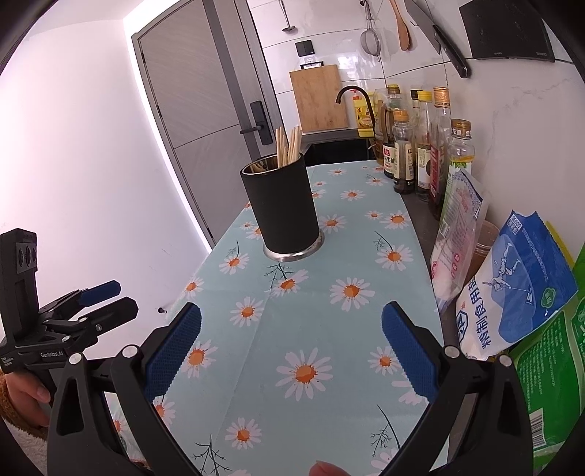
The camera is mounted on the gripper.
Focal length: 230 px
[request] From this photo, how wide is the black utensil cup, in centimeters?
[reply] 10.0
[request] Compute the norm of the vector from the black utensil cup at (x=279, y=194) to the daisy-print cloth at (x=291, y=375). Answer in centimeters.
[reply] 24.8
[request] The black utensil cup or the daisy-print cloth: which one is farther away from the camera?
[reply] black utensil cup
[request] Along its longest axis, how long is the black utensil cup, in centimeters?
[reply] 19.3
